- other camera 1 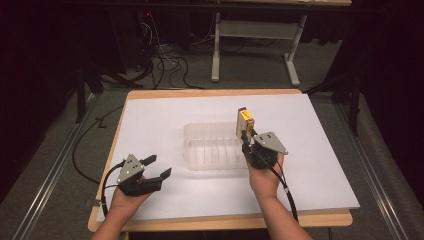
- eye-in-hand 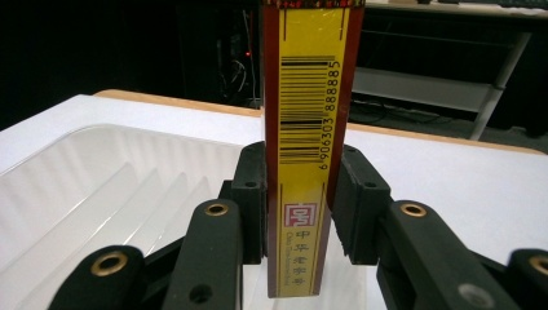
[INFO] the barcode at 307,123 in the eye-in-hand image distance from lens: 78 millimetres.
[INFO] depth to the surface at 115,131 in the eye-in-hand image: 230 millimetres.
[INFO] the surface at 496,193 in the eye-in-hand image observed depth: 312 millimetres.
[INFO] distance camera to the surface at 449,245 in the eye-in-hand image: 59 millimetres.
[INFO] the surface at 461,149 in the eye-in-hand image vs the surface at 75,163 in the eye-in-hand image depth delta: 161 millimetres.
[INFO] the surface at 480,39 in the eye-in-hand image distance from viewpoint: 1315 millimetres.
